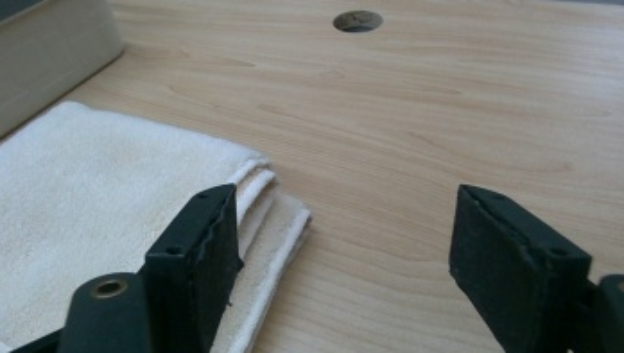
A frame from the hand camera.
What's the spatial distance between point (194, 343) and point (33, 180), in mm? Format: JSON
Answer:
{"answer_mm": 159}
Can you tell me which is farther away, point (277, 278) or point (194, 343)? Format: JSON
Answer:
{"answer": "point (277, 278)"}
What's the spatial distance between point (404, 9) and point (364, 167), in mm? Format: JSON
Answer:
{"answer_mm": 231}
